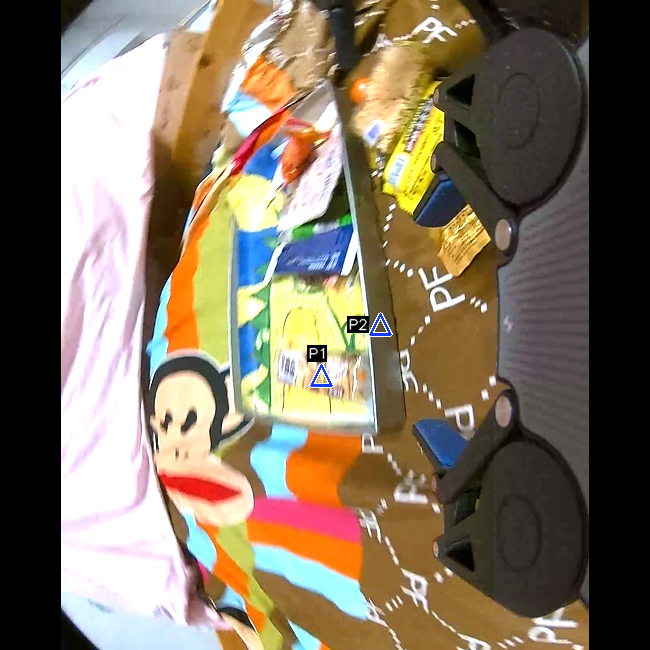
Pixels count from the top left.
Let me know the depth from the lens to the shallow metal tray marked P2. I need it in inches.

8.6 inches

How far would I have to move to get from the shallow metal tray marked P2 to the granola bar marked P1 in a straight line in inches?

2.7 inches

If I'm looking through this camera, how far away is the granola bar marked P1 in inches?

9.8 inches

